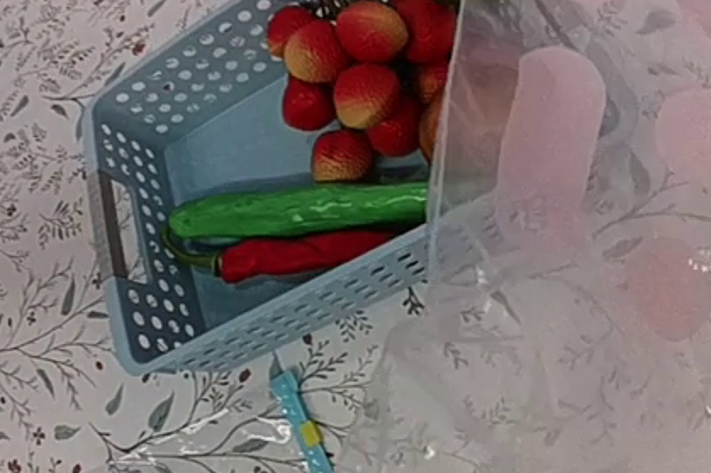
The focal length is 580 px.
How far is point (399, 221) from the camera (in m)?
0.319
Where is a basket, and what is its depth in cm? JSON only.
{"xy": [187, 129], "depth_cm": 42.4}
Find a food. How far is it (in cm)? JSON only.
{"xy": [258, 214], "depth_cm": 34.6}
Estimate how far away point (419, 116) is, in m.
0.328
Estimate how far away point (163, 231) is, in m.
0.379
